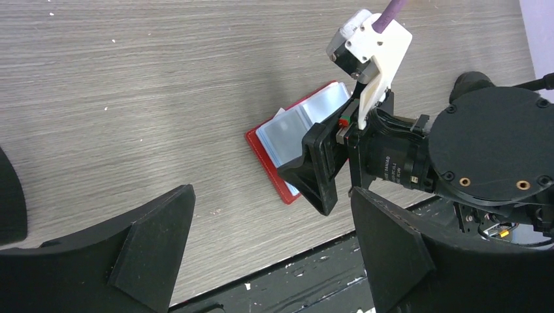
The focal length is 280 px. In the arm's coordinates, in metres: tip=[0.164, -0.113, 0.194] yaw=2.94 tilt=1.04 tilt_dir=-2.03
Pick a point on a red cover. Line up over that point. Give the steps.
Red cover: pixel (260, 151)
Where the gripper would land: (208, 190)
Offset right in the picture ≈ 0.060 m
Offset up in the picture ≈ 0.047 m
Picture right, in the arm's axes = (cos(yaw), sin(yaw)) = (cos(2.94), sin(2.94)) = (-0.980, 0.200)
Picture up, in the arm's axes = (-sin(yaw), cos(yaw)) = (-0.200, -0.980)
Move = offset right · picture right + offset up · picture up = 0.060 · (-0.980, 0.200) + 0.047 · (-0.200, -0.980) = (-0.068, -0.034) m
New position = tip + move = (0.164, -0.113) + (-0.068, -0.034) = (0.096, -0.147) m
Distance to move = √((-0.068)² + (-0.034)²) = 0.076 m
Already lined up (within 0.02 m)? 0.076 ≥ 0.02, so no
